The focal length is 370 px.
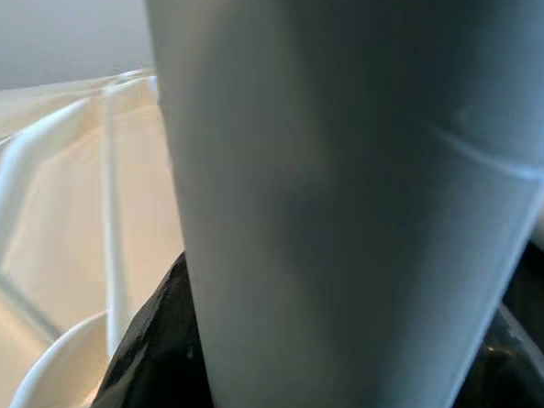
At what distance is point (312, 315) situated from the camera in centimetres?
4.6

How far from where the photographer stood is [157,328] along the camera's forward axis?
62mm

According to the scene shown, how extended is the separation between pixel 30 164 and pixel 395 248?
0.930 ft

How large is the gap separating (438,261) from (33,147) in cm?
31.6

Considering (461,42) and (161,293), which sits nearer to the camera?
(461,42)

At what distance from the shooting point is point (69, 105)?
0.365m

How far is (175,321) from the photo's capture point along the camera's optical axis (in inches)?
2.43

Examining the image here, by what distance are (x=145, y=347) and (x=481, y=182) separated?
57 millimetres

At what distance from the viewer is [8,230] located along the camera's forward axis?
0.187 meters

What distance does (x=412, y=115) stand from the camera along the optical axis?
0.126ft

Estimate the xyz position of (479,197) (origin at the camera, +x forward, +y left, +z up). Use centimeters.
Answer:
(5.3, -3.0, 0.1)

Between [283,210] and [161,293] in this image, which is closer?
[283,210]

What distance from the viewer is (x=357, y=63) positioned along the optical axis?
3.7 centimetres

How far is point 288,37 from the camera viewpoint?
4.0cm

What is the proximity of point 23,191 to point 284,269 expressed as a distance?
0.773 ft

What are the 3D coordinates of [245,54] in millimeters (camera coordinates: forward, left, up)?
(62, 4, 25)

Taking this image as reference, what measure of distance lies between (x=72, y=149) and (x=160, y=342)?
0.856ft

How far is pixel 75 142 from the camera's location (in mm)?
288

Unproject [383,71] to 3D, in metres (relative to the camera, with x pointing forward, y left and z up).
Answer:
(0.037, -0.011, 0.013)

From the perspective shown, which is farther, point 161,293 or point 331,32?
point 161,293
